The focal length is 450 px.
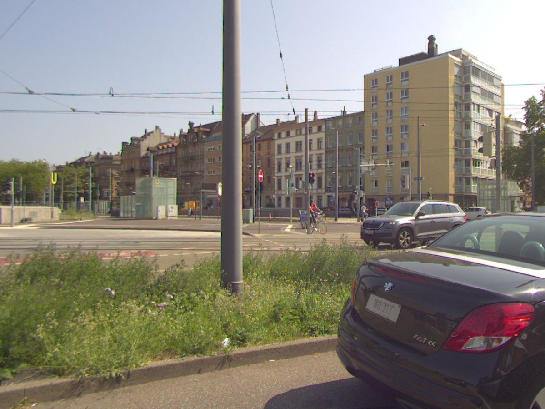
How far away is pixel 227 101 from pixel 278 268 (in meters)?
2.54

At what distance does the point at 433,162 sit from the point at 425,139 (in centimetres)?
369

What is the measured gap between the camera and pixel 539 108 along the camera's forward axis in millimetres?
61656

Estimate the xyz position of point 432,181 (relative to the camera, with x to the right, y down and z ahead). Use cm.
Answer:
(2361, -324, 6391)

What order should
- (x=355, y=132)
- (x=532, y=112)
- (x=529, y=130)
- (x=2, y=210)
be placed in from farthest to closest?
(x=355, y=132) > (x=532, y=112) > (x=529, y=130) > (x=2, y=210)

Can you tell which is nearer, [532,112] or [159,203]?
[159,203]

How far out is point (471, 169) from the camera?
212 feet

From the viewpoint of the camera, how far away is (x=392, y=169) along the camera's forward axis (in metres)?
69.4

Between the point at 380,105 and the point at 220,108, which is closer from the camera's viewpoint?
the point at 220,108

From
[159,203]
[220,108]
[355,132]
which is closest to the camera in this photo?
[220,108]

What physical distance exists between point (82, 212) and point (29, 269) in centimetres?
5014

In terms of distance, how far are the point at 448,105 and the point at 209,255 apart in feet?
206

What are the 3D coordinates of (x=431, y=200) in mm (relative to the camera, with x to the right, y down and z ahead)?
(23608, -559, 64077)

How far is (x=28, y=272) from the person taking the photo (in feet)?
20.8

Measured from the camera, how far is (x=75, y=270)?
6.51 meters

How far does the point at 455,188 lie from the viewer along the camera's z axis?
64366 millimetres

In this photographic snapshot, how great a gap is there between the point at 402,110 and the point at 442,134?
811 cm

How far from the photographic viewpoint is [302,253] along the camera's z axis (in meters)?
7.33

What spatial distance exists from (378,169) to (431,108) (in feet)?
42.0

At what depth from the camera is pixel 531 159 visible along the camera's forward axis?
2385 inches

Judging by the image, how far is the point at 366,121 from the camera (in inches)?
2885

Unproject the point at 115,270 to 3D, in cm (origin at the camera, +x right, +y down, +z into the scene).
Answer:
(-211, 86, 644)

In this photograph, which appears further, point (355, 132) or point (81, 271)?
point (355, 132)
